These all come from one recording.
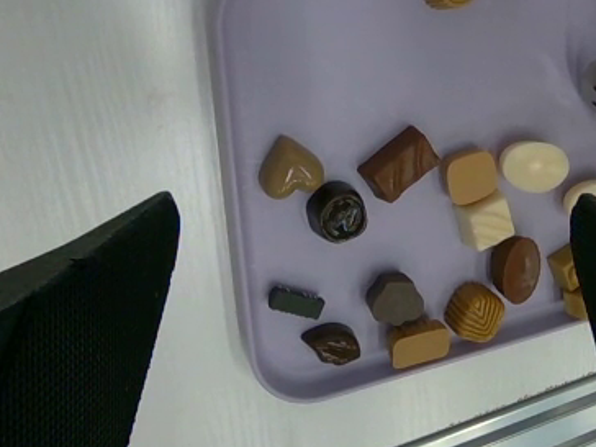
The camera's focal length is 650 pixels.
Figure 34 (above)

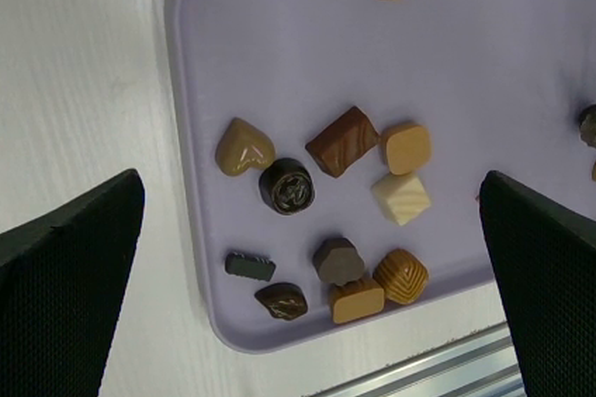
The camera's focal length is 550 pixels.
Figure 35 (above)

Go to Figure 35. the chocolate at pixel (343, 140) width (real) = 23 mm.
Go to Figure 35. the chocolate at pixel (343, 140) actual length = 35 mm.
